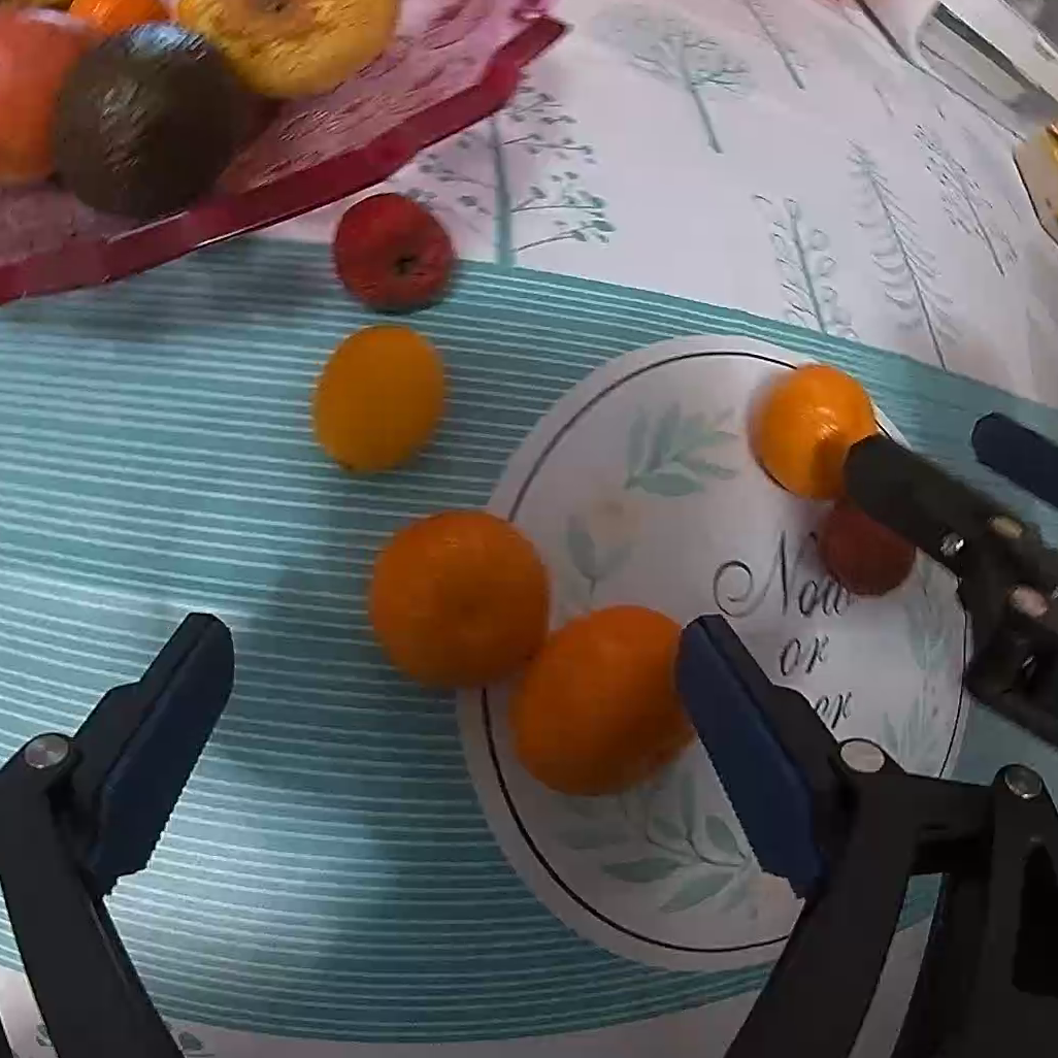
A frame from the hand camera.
Relative to the camera, the dark avocado sits at a depth of 130 millimetres.
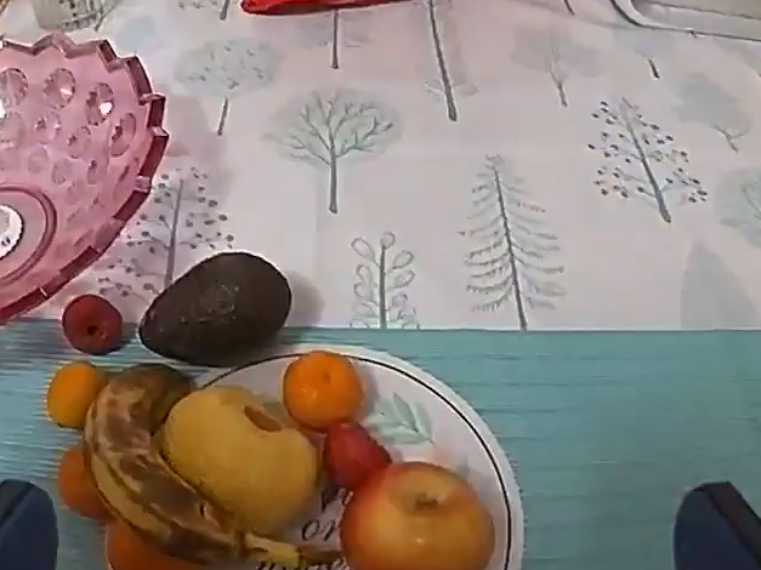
Relative to the camera, the avocado sits at a depth of 373 millimetres.
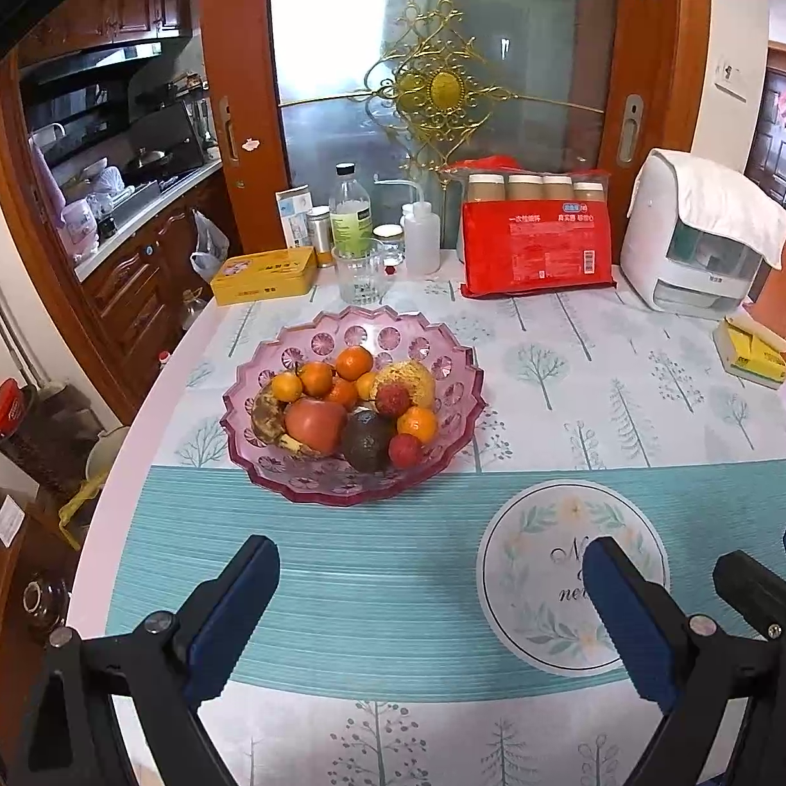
Relative to the camera, the dark avocado at <366, 439> sits at a depth of 368 millimetres.
